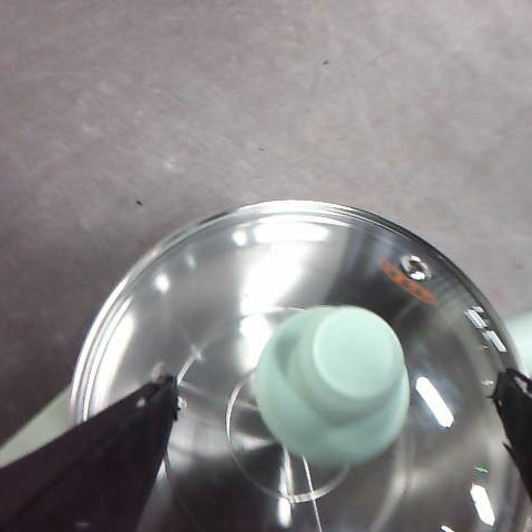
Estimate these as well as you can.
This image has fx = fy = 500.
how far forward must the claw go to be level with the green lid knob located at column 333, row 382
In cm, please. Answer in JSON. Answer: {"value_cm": 1.0}
